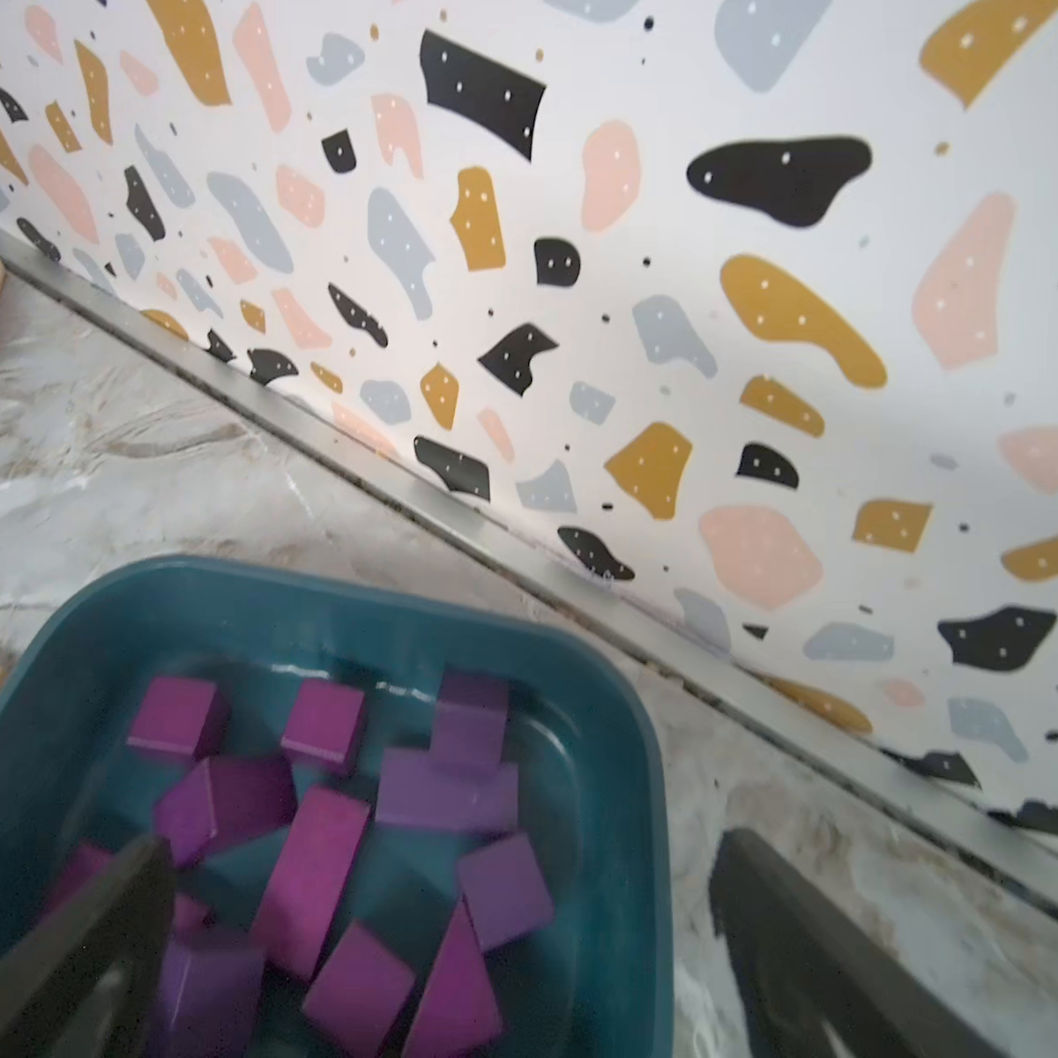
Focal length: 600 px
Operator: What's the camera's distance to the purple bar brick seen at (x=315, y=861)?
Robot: Roughly 9.3 in from the viewpoint.
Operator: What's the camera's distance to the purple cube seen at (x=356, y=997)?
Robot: Roughly 8.0 in from the viewpoint.
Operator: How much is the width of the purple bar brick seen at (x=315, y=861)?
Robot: Around 1.1 in, I'd say.
